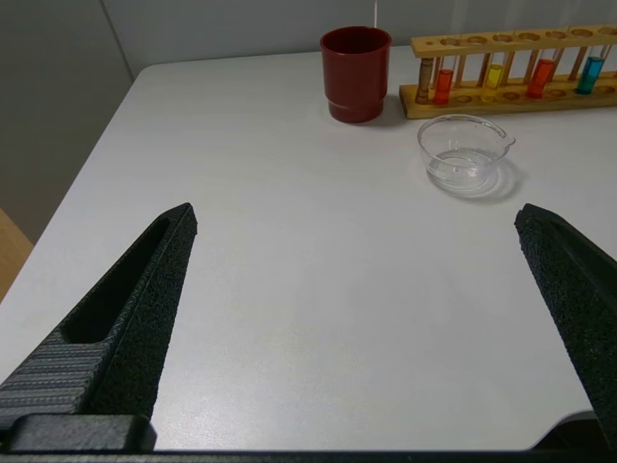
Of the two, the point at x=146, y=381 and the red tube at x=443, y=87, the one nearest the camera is the point at x=146, y=381.
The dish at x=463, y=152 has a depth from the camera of 44.6 cm.
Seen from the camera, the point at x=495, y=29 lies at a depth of 63.6 cm.
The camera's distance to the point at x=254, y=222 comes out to 40.7 cm.
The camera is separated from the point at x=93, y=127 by 79.4 cm.
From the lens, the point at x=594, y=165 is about 41.5 cm away.
